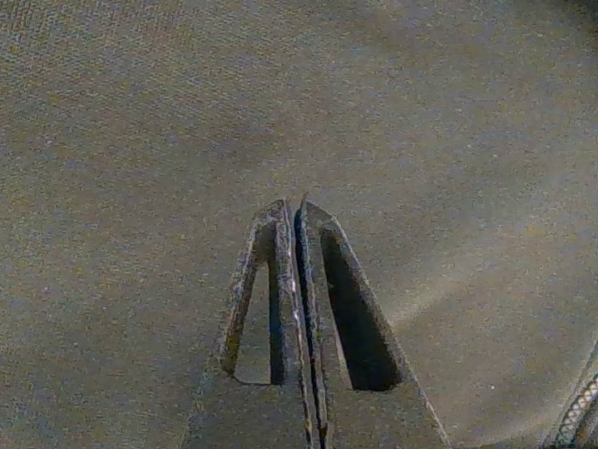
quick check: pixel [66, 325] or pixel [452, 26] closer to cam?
pixel [66, 325]
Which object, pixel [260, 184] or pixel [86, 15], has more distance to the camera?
pixel [260, 184]
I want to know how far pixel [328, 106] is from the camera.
15.1 centimetres
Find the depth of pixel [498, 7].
16.3 centimetres
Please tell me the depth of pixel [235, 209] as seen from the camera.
14.5 centimetres
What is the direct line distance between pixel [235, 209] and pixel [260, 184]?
1.0 centimetres
